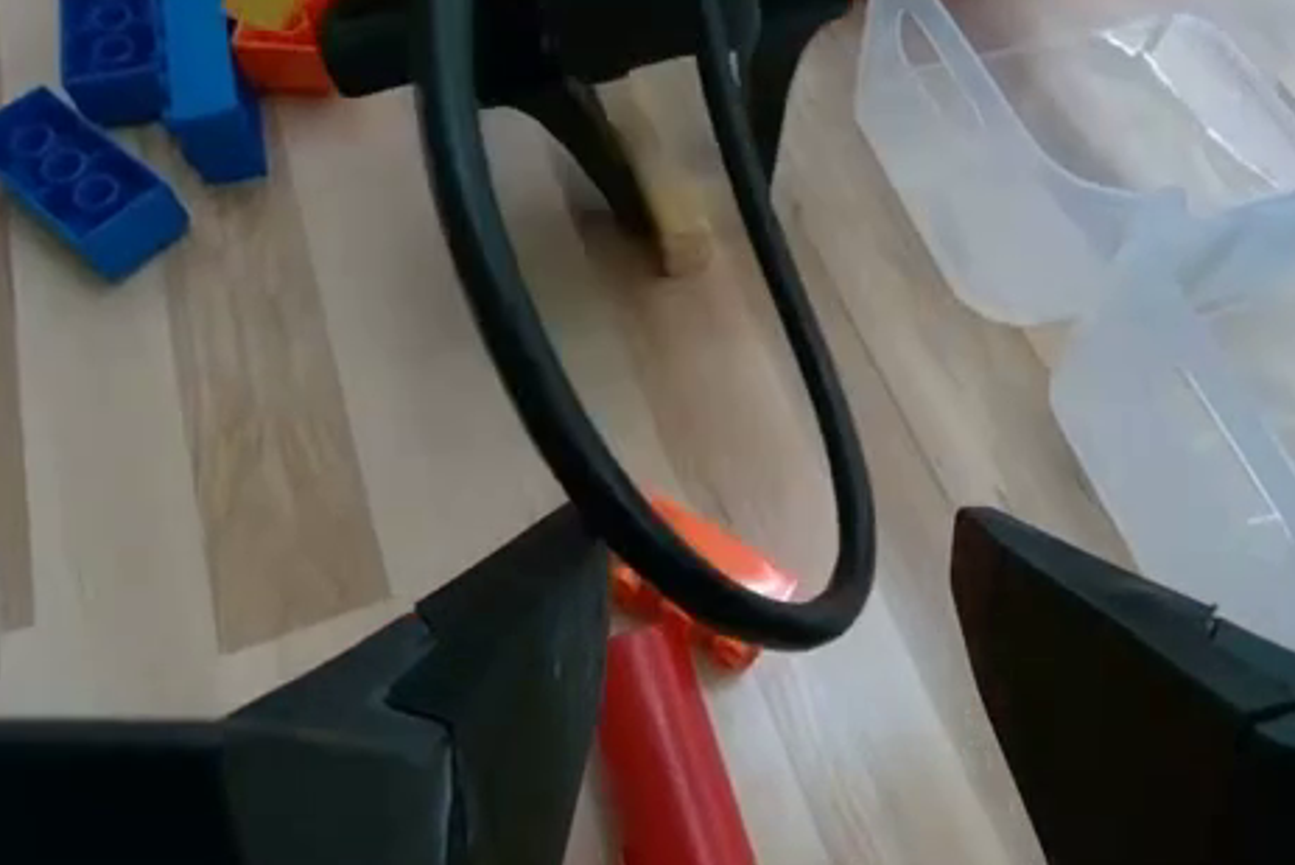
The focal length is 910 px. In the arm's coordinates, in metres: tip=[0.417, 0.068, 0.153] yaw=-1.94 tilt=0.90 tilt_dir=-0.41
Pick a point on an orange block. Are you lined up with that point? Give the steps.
Orange block: at (278, 54)
Going straight down, the gripper lands at: (724, 737)
Error right in the picture ≈ -0.160 m
Error up in the picture ≈ 0.227 m
Picture right, in the arm's axes = (cos(yaw), sin(yaw)) = (cos(-1.94), sin(-1.94)) = (-0.361, -0.933)
Picture up, in the arm's axes = (-sin(yaw), cos(yaw)) = (0.933, -0.361)
Move = error right × picture right + error up × picture up = -0.160 × (-0.361, -0.933) + 0.227 × (0.933, -0.361) = (0.270, 0.067) m
Target = tip + move = (0.417, 0.068) + (0.270, 0.067) = (0.687, 0.135) m
Length of the move = √(0.270² + 0.067²) = 0.278 m
Lined up (within 0.02 m)? 0.278 ≥ 0.02, so no
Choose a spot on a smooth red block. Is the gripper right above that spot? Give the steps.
Smooth red block: at (650, 656)
Going straight down, the gripper lands at: (724, 737)
Error right in the picture ≈ -0.019 m
Error up in the picture ≈ 0.017 m
Picture right, in the arm's axes = (cos(yaw), sin(yaw)) = (cos(-1.94), sin(-1.94)) = (-0.361, -0.933)
Picture up, in the arm's axes = (-sin(yaw), cos(yaw)) = (0.933, -0.361)
Move = error right × picture right + error up × picture up = -0.019 × (-0.361, -0.933) + 0.017 × (0.933, -0.361) = (0.023, 0.012) m
Target = tip + move = (0.417, 0.068) + (0.023, 0.012) = (0.440, 0.080) m
Length of the move = √(0.023² + 0.012²) = 0.026 m
Lined up (within 0.02 m)? 0.026 ≥ 0.02, so no
